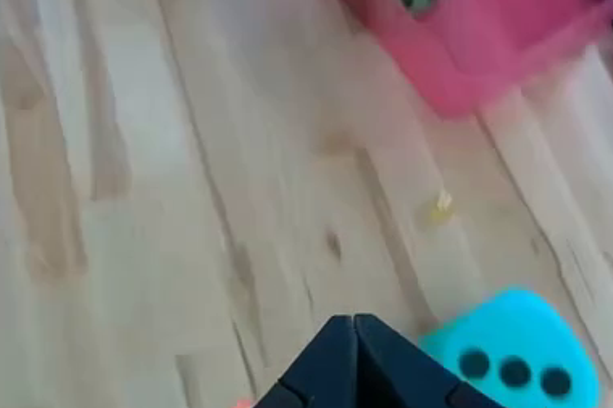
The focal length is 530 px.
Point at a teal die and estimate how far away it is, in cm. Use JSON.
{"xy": [510, 347], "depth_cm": 27.8}
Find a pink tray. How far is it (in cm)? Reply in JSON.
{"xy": [517, 16], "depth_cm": 43.1}
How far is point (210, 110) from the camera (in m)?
0.410
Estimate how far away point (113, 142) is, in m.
0.403
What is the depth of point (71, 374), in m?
0.354
